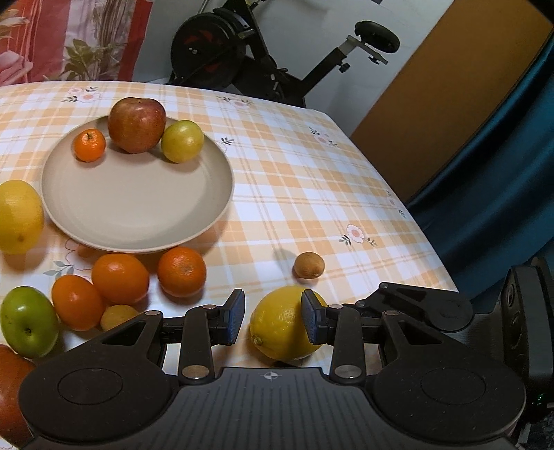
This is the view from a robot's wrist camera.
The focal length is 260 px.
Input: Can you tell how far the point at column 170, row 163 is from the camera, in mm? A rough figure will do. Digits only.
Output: 262
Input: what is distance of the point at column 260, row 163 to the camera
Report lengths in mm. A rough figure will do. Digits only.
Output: 338
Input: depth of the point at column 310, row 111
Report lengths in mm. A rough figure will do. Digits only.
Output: 569
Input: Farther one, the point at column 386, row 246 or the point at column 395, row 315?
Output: point at column 386, row 246
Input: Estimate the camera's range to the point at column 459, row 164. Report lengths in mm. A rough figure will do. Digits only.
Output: 660
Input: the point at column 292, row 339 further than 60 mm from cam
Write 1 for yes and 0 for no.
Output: 1
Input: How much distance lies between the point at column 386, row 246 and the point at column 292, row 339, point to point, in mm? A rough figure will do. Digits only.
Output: 260
